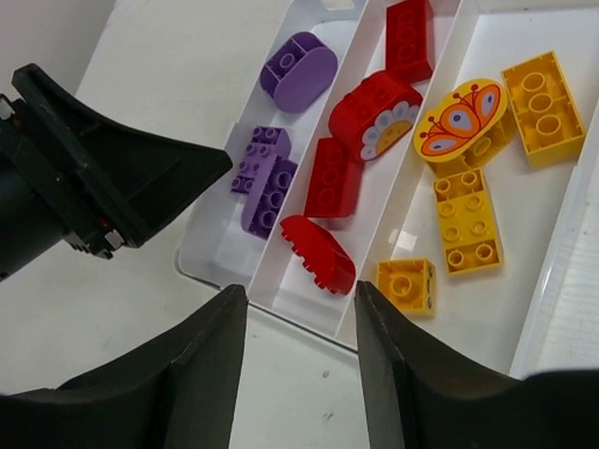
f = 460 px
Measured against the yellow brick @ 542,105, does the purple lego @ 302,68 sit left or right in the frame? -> Left.
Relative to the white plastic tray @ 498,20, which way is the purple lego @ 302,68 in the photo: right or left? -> Left.
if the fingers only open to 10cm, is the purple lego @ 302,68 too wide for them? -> Nope.
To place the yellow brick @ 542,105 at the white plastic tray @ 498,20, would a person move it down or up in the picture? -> Up.
